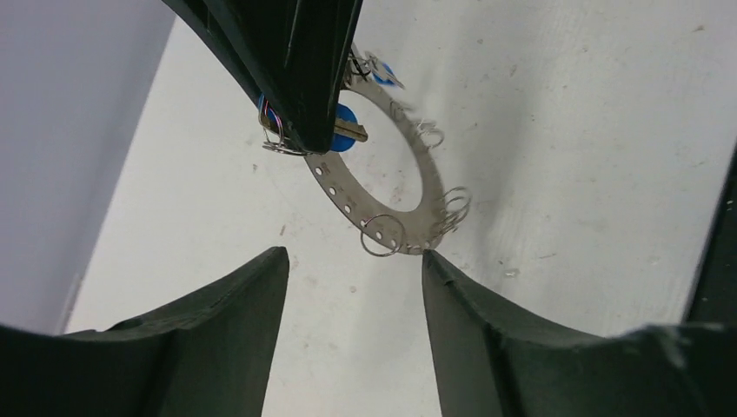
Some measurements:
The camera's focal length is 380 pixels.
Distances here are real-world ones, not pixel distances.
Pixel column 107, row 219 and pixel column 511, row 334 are 67 cm apart.
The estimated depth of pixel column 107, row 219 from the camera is 58 cm.
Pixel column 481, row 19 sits 35 cm from the camera.
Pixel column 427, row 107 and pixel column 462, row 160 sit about 7 cm from each other.
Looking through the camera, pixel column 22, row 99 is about 50 cm away.
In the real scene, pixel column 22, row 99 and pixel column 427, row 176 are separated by 56 cm, point to point.
